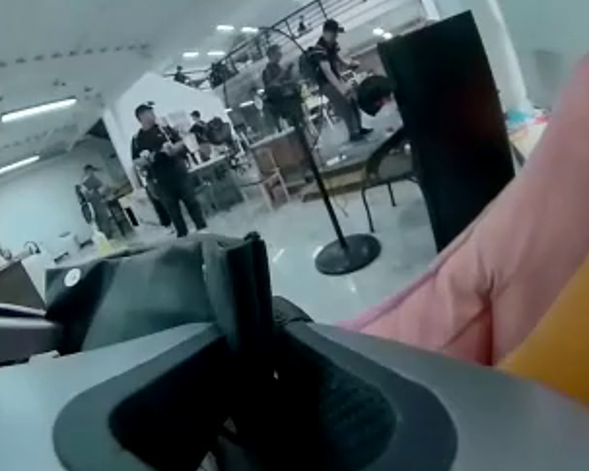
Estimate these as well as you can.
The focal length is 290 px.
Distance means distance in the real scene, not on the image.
how far apart the spot at pixel x=119, y=57 and the spot at pixel x=47, y=65
The distance is about 1.14 m.
Give the depth of the spot at pixel x=310, y=162 relative to the camera.
It's roughly 1.62 m from the lens.
please estimate depth for the spot at pixel x=475, y=209
The camera is 1.20 m from the spot at pixel x=475, y=209.
Tell me if the spot at pixel x=477, y=199 is nearer to the camera than 2 m. True or false?
True.
Could you estimate how far the spot at pixel x=356, y=129 is from the camera?
Maybe 3.64 m.
What depth does the camera see the spot at pixel x=119, y=57 at?
I'd estimate 3.31 m.
i need the depth for the spot at pixel x=47, y=65
That's 2.45 m.
Compute the depth of the spot at pixel x=475, y=57 in camera coordinates.
The camera is 0.88 m from the spot at pixel x=475, y=57.
